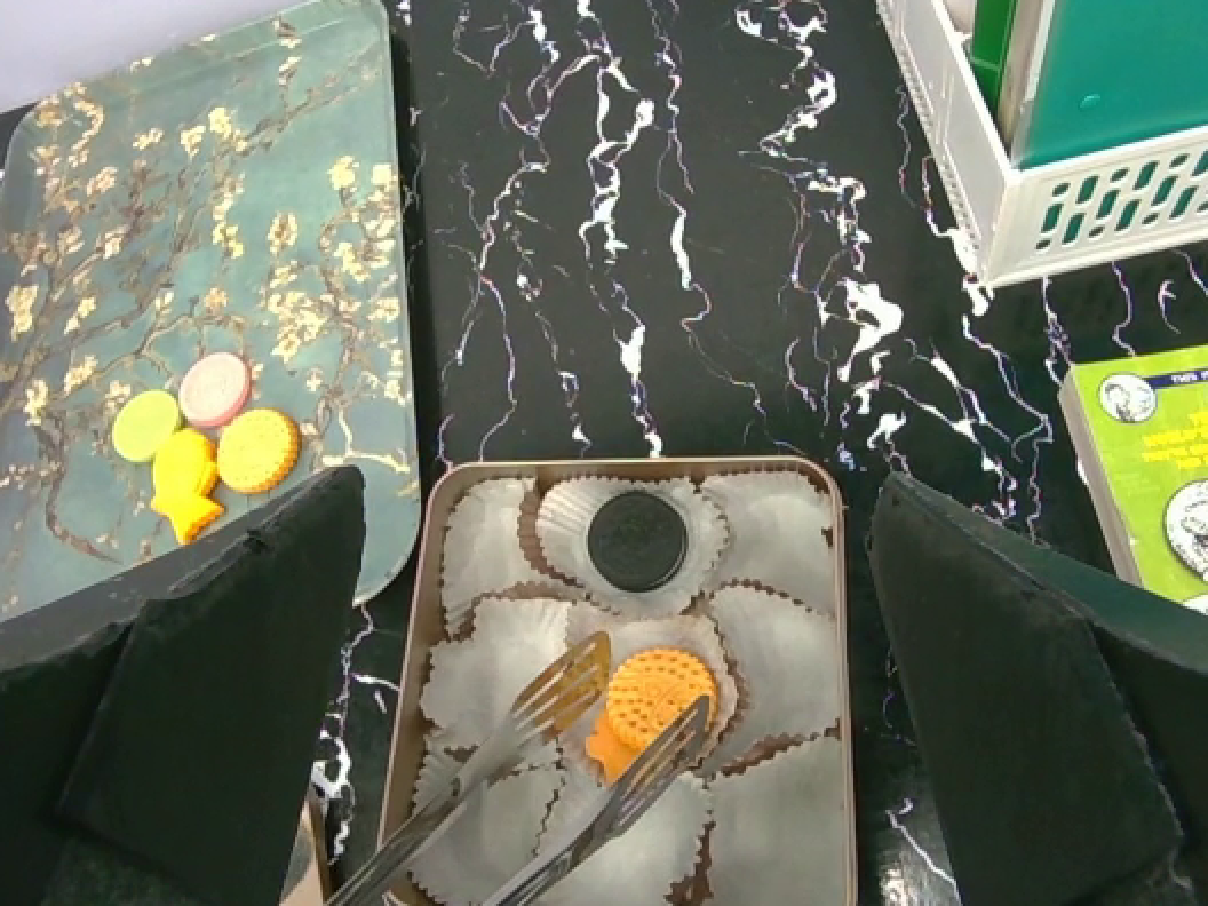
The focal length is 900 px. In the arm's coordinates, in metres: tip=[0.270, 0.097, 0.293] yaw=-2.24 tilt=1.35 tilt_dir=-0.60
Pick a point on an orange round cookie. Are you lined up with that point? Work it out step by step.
Orange round cookie: at (650, 689)
Spot straight below the gripper: (785, 695)
Error right in the image ≈ -0.058 m
Error up in the image ≈ 0.005 m
Image right, in the arm's axes = (cos(yaw), sin(yaw)) = (cos(-2.24), sin(-2.24)) = (-0.620, -0.784)
Image up, in the arm's axes = (-sin(yaw), cos(yaw)) = (0.784, -0.620)
Move = error right × image right + error up × image up = -0.058 × (-0.620, -0.784) + 0.005 × (0.784, -0.620) = (0.040, 0.042) m
Target = tip + move = (0.270, 0.097) + (0.040, 0.042) = (0.310, 0.139) m
Distance to move = √(0.040² + 0.042²) = 0.058 m
Lined up (within 0.02 m)? 0.058 ≥ 0.02, so no
